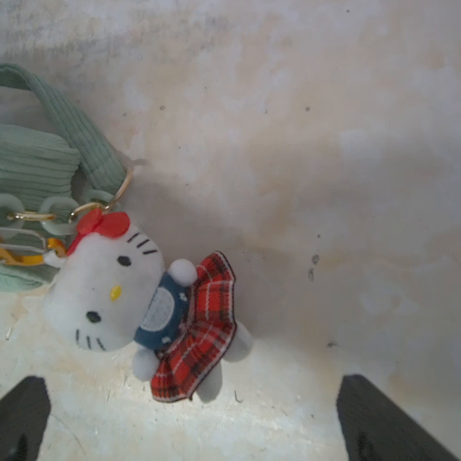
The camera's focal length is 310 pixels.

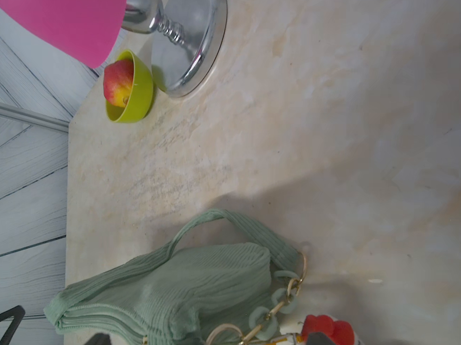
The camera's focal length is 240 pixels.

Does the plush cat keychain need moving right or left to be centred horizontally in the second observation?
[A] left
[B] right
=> A
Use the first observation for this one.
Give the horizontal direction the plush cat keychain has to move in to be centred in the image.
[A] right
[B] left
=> A
